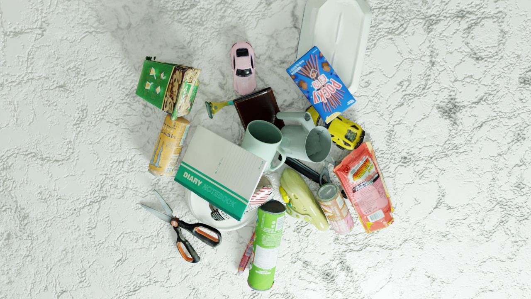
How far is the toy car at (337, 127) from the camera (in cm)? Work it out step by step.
Opposite edges: (311, 105), (355, 148)
True size ≈ 14.8 cm
Apparent size = √((355 − 311)² + (148 − 105)²) = 62 px
Focal length ≈ 380 px
Distance = focal length × true size ÷ apparent size = 380 × 14.8 ÷ 62 = 90.7 cm
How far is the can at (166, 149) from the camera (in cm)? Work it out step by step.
Opposite edges: (179, 116), (158, 176)
True size ≈ 14.8 cm
Apparent size = √((179 − 158)² + (176 − 116)²) = 64 px
Distance = focal length × true size ÷ apparent size = 380 × 14.8 ÷ 64 = 87.9 cm
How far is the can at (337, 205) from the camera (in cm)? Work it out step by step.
Opposite edges: (323, 184), (347, 232)
True size ≈ 13.4 cm
Apparent size = √((347 − 323)² + (232 − 184)²) = 54 px
Distance = focal length × true size ÷ apparent size = 380 × 13.4 ÷ 54 = 94.3 cm
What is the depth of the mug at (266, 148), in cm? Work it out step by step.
Opposite edges: (247, 124), (283, 163)
True size ≈ 12.2 cm
Apparent size = √((283 − 247)² + (163 − 124)²) = 53 px
Distance = focal length × true size ÷ apparent size = 380 × 12.2 ÷ 53 = 87.5 cm
